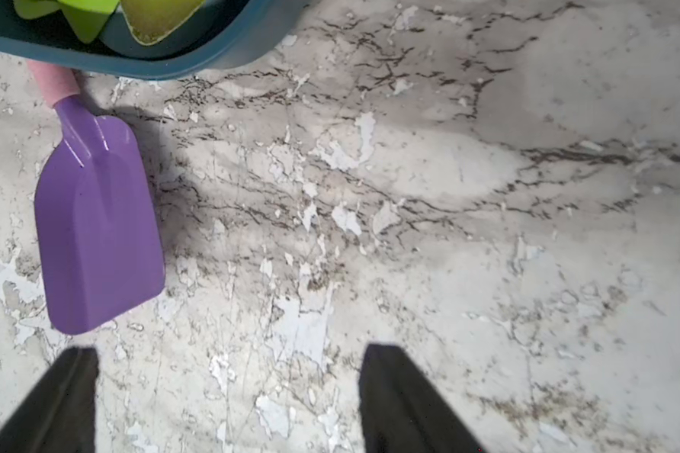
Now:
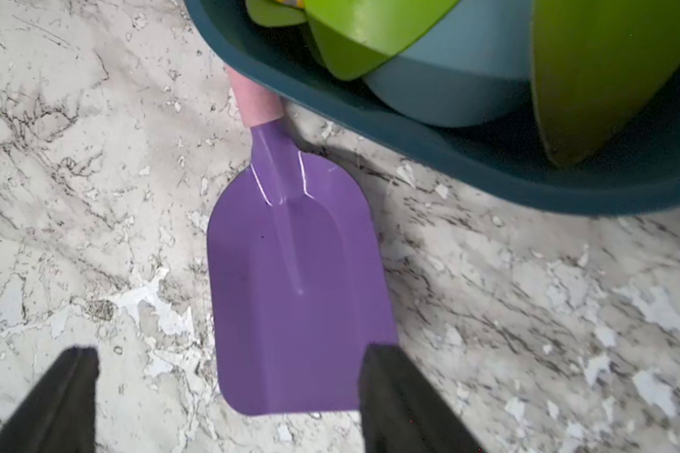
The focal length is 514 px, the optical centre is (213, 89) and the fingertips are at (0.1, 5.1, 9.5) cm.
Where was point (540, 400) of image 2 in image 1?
[280, 255]
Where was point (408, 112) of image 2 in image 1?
[130, 53]
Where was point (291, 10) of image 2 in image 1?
[47, 1]
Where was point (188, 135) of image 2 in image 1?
[21, 131]
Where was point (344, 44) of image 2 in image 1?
[83, 15]
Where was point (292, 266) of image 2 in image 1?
[100, 209]
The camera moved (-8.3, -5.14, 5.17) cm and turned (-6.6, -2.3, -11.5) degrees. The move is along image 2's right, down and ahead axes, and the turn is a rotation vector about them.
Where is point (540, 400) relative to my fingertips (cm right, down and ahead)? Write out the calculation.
In image 1: (280, 255)
Lens distortion: small
Without the rotation = (280, 255) rotated by (6.6, 2.3, 11.5) degrees = (271, 204)
Shift in x = 271 - 540 = -269 px
Pixels from centre = 271 - 213 = 58 px
Depth = (focal length × move right - pixels from centre × move ahead) / shift = (514 × (-8.3) - 58 × 5.17) / (-269) = (-4266.2 - 299.86) / (-269) = -4566.06 / (-269) = 17.0 cm
Right of the camera ≈ 10.8 cm
Down from the camera ≈ 9.6 cm
Offset = (right, down, depth) - fingertips = (10.8, 9.6, 17.0) - (0.1, 5.1, 9.5) = (10.7, 4.5, 7.5) cm
Between the fingers? no
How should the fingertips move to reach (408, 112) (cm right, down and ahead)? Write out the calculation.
In image 1: (130, 53)
Lens distortion: small
Without the rotation = (130, 53) rotated by (6.6, 2.3, 11.5) degrees = (165, -21)
Shift in x = 165 - 408 = -243 px
Pixels from centre = 165 - 213 = -48 px
Depth = (focal length × move right - pixels from centre × move ahead) / shift = (514 × (-8.3) - (-48) × 5.17) / (-243) = (-4266.2 - (-248.16)) / (-243) = -4018.04 / (-243) = 16.5 cm
Right of the camera = (x - centre x) × depth / focal length = (408 - 213) × 16.5 / 514 = 6.3 cm
Down from the camera = (y - centre y) × depth / focal length = (112 - 89) × 16.5 / 514 = 0.7 cm
Offset = (right, down, depth) - fingertips = (6.3, 0.7, 16.5) - (0.1, 5.1, 9.5) = (6.2, -4.4, 7.0) cm
Between the fingers? no
